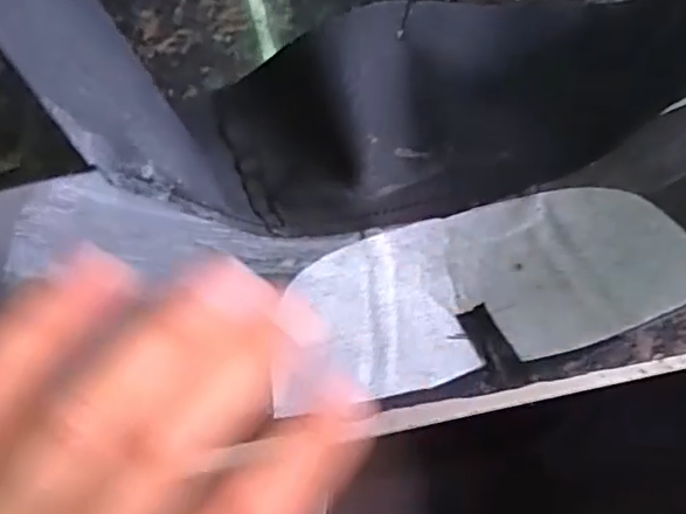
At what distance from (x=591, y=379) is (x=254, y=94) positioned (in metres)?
0.179

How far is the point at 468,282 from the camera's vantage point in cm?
25.2

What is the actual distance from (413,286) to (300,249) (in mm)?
44

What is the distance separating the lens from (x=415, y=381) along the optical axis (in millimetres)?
228

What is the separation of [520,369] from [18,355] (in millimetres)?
155

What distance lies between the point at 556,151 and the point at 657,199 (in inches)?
1.52

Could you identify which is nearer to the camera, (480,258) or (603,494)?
(480,258)

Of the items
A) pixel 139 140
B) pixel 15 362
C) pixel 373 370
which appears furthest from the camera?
pixel 373 370

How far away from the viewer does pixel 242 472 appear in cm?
16.6

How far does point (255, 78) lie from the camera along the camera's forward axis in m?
0.255

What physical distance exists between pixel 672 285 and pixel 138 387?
0.176 meters

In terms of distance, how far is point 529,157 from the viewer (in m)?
0.243

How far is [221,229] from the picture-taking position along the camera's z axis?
228 mm

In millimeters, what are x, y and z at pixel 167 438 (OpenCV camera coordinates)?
(-39, 41, 154)

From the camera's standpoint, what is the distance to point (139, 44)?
0.860ft

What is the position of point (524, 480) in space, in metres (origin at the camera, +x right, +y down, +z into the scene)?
(0.101, 0.124, 0.367)

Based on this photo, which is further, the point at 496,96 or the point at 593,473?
the point at 593,473

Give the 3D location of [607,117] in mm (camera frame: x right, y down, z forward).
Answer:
(94, -50, 232)

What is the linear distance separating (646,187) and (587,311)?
0.158ft

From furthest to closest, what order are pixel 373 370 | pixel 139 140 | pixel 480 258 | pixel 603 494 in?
pixel 603 494, pixel 480 258, pixel 373 370, pixel 139 140

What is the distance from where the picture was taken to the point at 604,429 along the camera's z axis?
356 millimetres

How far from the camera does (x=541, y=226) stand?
0.243m

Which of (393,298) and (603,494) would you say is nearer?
(393,298)
